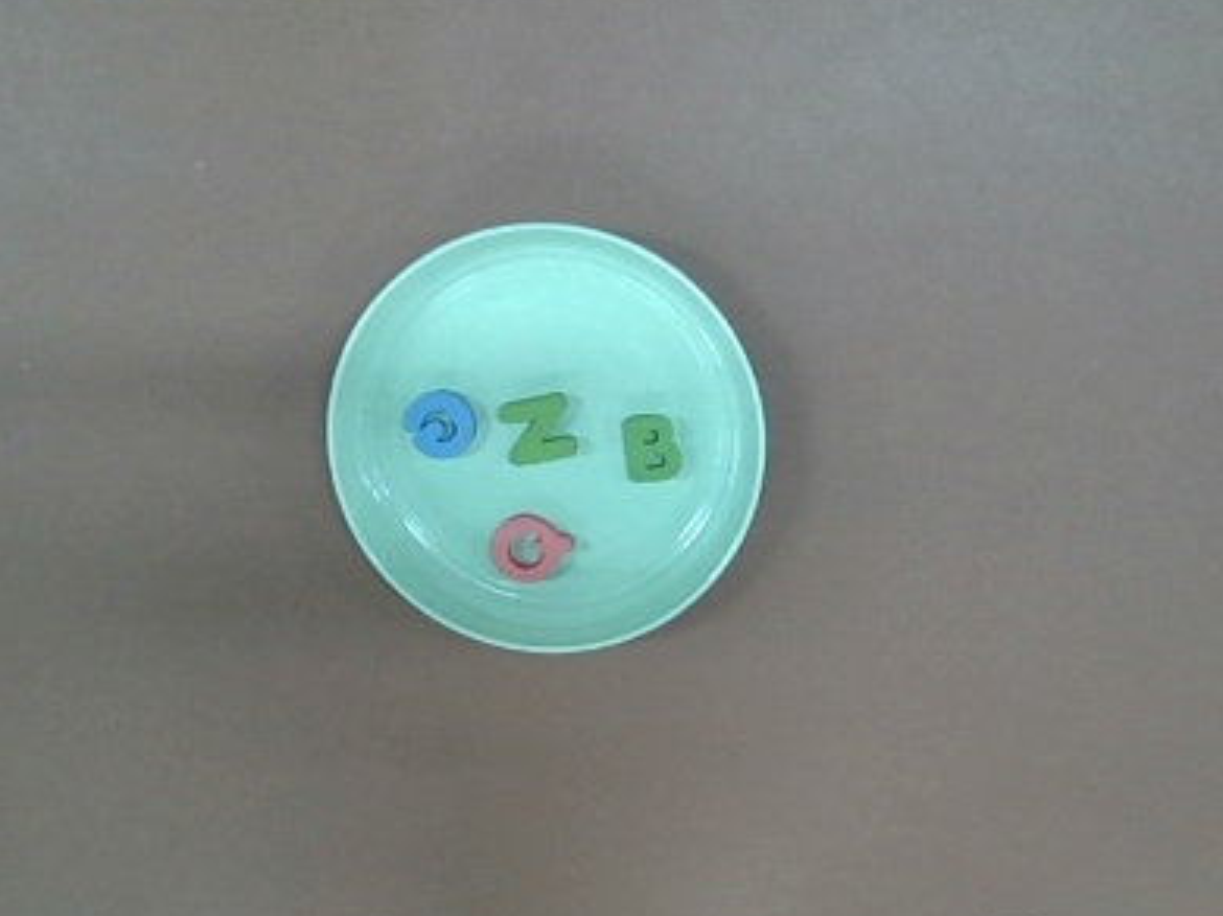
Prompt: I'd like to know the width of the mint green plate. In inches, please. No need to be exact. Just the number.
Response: 8

